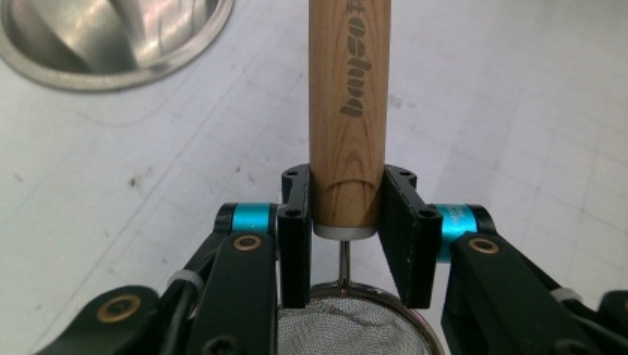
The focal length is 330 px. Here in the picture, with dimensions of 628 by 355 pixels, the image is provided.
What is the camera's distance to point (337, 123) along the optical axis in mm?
82

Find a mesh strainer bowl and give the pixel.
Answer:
(349,327)

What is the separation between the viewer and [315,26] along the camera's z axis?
81 mm

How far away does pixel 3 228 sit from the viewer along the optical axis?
0.514 ft

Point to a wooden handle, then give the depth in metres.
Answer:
(346,110), 0.081 metres

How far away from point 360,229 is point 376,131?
2.6 centimetres

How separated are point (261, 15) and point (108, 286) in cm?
17.6

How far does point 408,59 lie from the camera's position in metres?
0.20

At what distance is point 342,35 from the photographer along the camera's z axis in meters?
0.08

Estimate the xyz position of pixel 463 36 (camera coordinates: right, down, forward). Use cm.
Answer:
(9.6, -9.1, 20.7)

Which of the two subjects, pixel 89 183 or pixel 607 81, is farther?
pixel 607 81

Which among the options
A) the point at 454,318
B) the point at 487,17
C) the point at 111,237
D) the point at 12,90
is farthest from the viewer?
the point at 487,17

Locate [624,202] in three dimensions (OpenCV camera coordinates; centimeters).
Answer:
(16.5, 1.4, 17.2)

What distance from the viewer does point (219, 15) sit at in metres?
0.20

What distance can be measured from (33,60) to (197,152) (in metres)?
0.11

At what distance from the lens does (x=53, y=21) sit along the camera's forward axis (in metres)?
0.19

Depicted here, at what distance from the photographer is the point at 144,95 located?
18.5 centimetres

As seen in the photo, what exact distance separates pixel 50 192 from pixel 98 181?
0.02m

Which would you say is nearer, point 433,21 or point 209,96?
point 209,96
